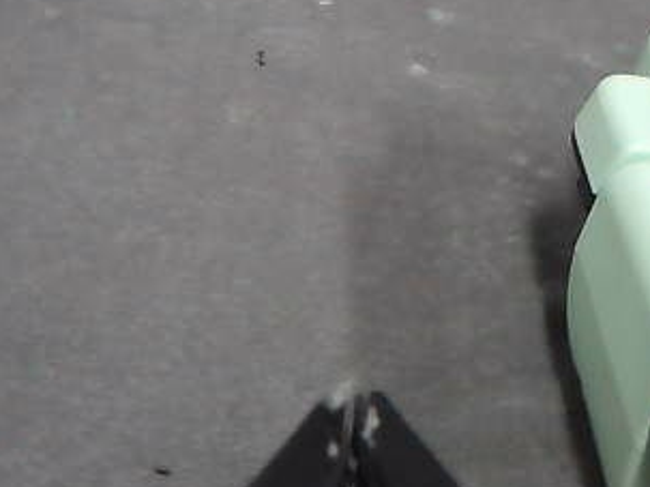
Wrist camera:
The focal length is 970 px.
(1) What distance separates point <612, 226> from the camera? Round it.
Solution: 27 centimeters
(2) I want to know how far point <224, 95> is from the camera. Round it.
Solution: 42 centimeters
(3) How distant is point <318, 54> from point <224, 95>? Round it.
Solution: 7 centimeters
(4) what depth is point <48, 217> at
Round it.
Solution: 33 centimeters
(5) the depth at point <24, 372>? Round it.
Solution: 28 centimeters
